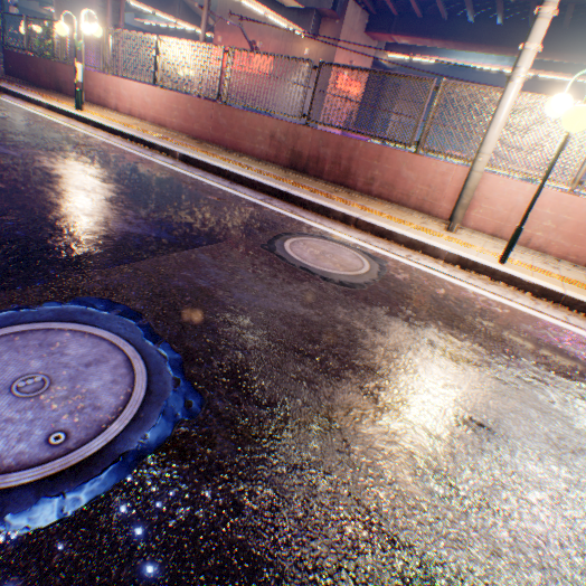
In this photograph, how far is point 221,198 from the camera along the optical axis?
5.47m

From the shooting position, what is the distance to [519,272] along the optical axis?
482 centimetres

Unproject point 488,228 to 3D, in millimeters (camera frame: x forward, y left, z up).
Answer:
(6376, -3406, 1155)

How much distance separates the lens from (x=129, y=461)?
1.51 m

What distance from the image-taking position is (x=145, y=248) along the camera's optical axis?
3.28 metres

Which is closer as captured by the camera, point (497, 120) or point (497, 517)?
point (497, 517)

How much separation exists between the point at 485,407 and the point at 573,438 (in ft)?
1.72

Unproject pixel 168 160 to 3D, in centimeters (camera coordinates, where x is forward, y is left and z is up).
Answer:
(706, 257, 274)

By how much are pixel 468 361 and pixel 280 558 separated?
2.13m

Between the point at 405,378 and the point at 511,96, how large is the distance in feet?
16.1

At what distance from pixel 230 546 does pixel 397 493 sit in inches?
31.0

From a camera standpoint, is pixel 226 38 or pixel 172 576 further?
pixel 226 38

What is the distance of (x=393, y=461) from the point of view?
6.12 ft

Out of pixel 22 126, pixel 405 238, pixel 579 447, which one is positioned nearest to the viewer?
pixel 579 447

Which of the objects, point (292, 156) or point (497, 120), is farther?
point (292, 156)

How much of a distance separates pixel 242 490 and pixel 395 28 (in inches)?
1268

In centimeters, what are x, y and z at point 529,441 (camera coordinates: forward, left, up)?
(226, -140, -87)

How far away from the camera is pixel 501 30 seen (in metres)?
22.4

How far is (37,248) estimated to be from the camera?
2.81 meters

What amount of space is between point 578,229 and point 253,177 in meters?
5.37

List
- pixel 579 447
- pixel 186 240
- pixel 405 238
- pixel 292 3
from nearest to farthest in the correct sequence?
pixel 579 447
pixel 186 240
pixel 405 238
pixel 292 3

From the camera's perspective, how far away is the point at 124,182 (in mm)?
5003

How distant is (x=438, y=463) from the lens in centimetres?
193
